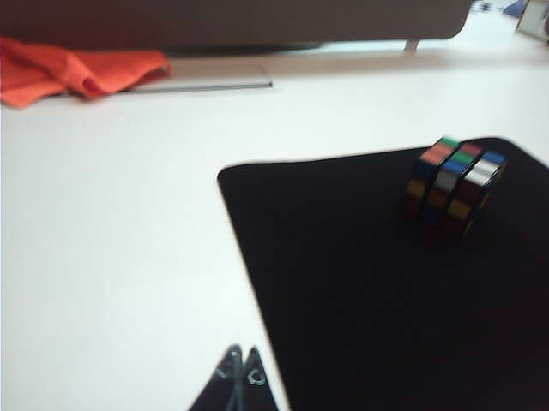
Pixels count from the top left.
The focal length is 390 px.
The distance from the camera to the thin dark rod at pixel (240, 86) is 57 centimetres.
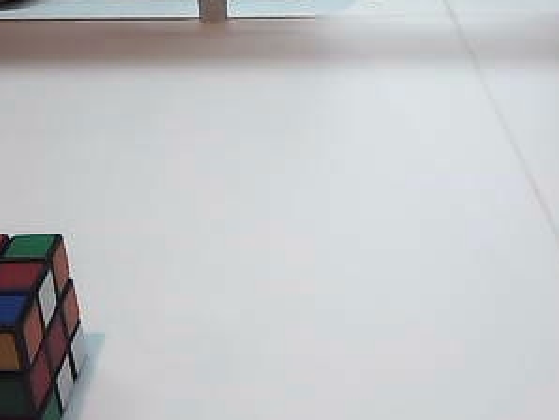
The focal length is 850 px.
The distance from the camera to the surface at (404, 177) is 47 centimetres.
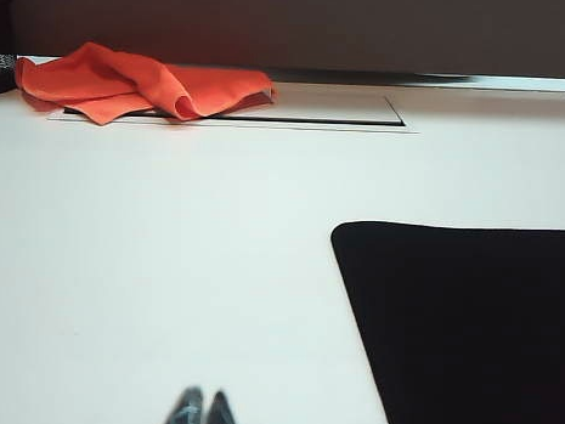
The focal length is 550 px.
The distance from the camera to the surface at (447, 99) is 71 centimetres.
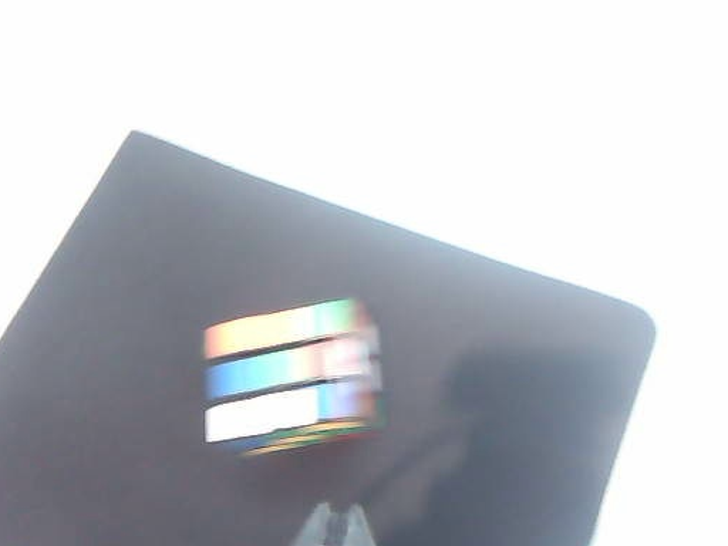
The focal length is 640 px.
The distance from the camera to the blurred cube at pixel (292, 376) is 30 centimetres.
